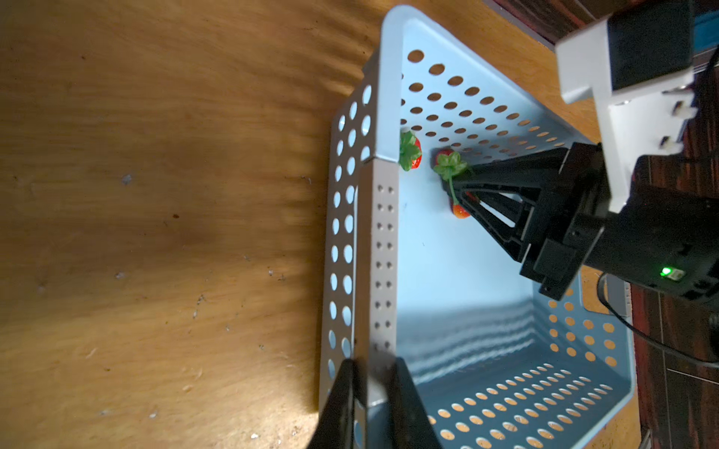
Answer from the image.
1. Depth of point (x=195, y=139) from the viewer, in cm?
Roughly 13.2 cm.
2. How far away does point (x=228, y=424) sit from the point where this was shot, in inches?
5.3 in.
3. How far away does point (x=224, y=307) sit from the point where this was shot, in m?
Maybe 0.136 m.
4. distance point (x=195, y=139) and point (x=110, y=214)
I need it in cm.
About 4.9 cm apart.
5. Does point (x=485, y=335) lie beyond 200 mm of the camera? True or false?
True
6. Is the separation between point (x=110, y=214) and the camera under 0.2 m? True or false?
True
